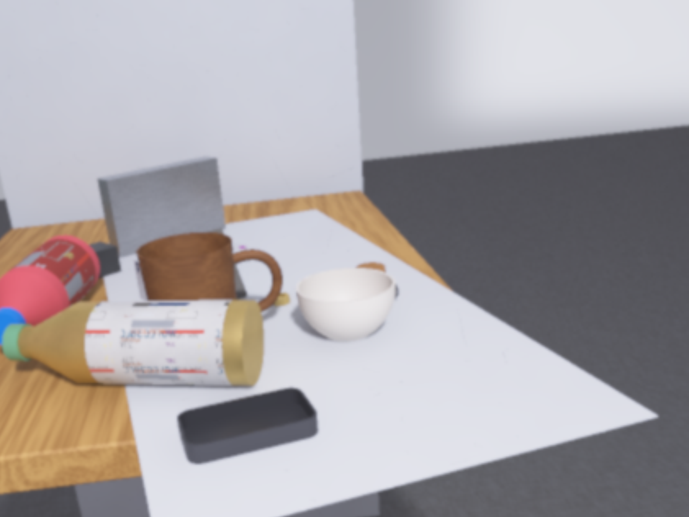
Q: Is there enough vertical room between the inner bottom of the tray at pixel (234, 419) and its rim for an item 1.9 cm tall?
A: No
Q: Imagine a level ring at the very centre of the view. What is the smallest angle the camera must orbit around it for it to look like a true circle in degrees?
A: 72°
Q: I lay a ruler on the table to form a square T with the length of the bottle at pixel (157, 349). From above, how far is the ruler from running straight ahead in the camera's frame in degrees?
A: 7°
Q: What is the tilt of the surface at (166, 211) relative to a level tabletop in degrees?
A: 90°
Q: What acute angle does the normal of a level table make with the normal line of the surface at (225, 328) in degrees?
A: 46°
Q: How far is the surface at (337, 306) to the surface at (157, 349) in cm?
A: 14.5 cm
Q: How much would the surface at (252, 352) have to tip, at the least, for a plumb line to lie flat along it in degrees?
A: 0°
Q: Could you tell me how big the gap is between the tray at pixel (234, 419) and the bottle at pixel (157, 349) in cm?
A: 2.1 cm
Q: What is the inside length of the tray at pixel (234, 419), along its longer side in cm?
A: 8.4 cm
